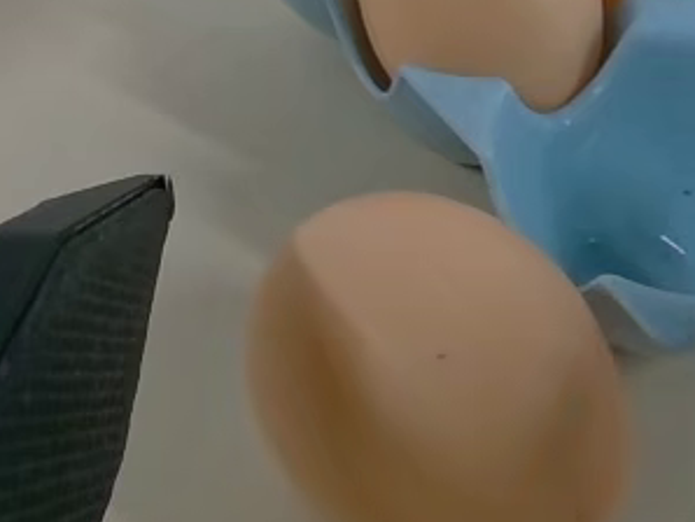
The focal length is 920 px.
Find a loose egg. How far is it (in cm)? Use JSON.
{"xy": [434, 388], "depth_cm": 9.6}
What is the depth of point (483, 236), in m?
0.109
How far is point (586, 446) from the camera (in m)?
0.098
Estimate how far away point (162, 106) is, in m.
0.185
